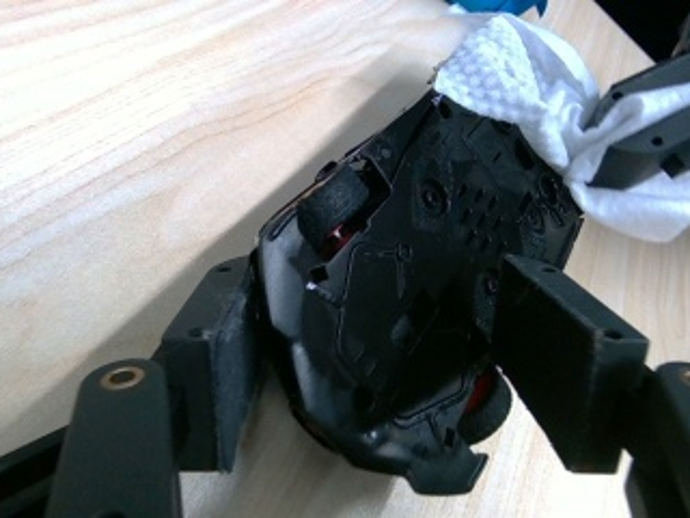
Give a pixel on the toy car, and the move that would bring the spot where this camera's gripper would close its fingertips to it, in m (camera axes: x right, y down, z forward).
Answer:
(408, 268), offset (0.004, -0.006, -0.023)

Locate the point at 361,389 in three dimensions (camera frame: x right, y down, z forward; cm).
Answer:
(0.3, 2.2, 8.1)

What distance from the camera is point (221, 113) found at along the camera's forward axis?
5.38 inches

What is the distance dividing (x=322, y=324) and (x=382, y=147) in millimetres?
38

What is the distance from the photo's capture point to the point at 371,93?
0.18m

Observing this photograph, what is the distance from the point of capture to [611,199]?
14.4 cm

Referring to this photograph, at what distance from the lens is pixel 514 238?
10.9cm

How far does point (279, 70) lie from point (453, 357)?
11.5 cm

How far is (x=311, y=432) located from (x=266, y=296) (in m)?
0.04

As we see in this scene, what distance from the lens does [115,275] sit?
0.10m

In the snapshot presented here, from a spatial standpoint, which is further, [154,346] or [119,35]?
[119,35]

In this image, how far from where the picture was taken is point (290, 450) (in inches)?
4.06

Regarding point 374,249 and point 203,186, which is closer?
point 374,249

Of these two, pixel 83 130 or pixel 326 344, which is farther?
pixel 83 130

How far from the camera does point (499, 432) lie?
135mm

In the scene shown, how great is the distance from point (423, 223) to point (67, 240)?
0.08 metres

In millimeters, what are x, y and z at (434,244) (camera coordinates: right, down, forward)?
(18, -3, 95)

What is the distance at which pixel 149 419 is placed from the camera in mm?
56
